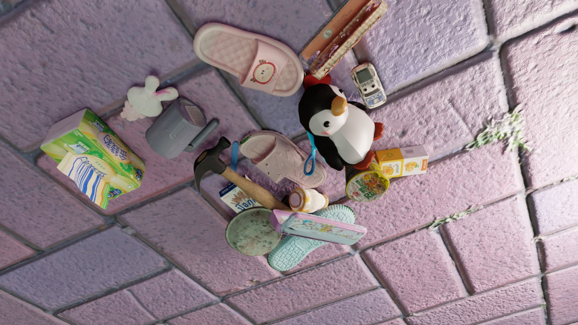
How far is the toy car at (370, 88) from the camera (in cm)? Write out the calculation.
Edges: (359, 64), (377, 107)
Physical size ≈ 9.4 cm
Apparent size = √((377 − 359)² + (107 − 64)²) = 47 px
Focal length ≈ 410 px
Depth = focal length × physical size / apparent size = 410 × 9.4 / 47 = 82.0 cm
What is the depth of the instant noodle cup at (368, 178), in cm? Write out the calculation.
Edges: (345, 180), (389, 180)
Physical size ≈ 10.1 cm
Apparent size = 389 − 345 = 44 px
Depth = focal length × physical size / apparent size = 410 × 10.1 / 44 = 94.1 cm
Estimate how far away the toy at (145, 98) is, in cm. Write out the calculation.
Edges: (120, 115), (159, 79)
Physical size ≈ 10.7 cm
Apparent size = √((159 − 120)² + (115 − 79)²) = 53 px
Depth = focal length × physical size / apparent size = 410 × 10.7 / 53 = 82.8 cm
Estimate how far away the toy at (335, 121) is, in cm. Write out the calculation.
Edges: (302, 94), (372, 160)
Physical size ≈ 19.5 cm
Apparent size = √((372 − 302)² + (160 − 94)²) = 96 px
Depth = focal length × physical size / apparent size = 410 × 19.5 / 96 = 83.3 cm
